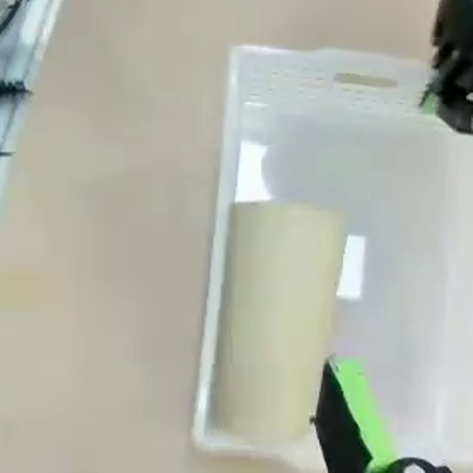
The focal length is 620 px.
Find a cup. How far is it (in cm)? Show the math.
Pixel: (275, 316)
Opposite edges: (222, 316), (331, 328)
Apparent size = sqrt((331 - 222)^2 + (328 - 316)^2) = 110 px
Actual size ≈ 7.5 cm
Depth = focal length * actual size / apparent size = 620 * 7.5 / 110 = 42.3 cm
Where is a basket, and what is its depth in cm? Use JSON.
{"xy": [323, 72], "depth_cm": 44.7}
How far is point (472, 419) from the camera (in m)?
0.431
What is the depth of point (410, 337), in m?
0.465
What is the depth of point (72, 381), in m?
0.458
